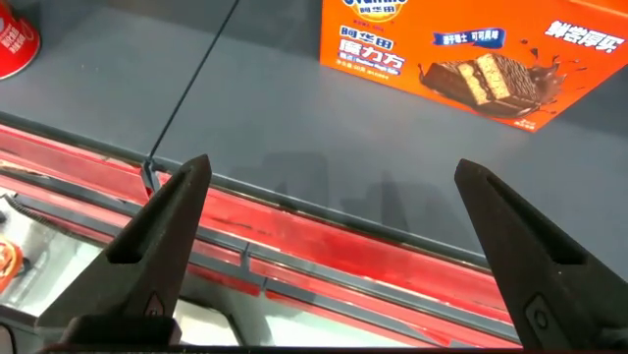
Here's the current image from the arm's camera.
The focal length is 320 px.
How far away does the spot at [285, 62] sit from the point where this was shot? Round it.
That's 26 centimeters.

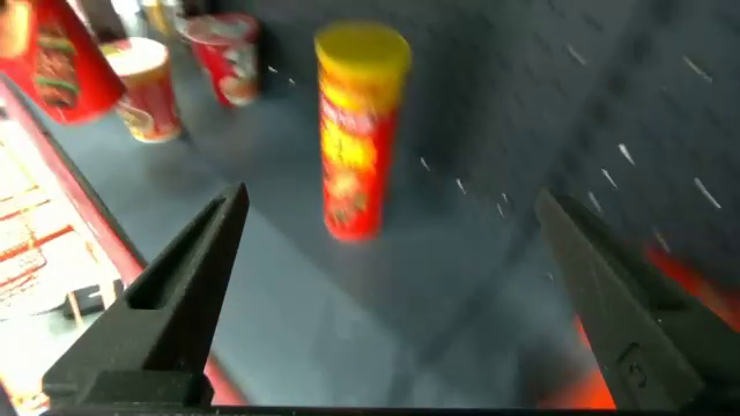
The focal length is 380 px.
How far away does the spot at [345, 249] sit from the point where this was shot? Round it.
That's 43 centimeters.

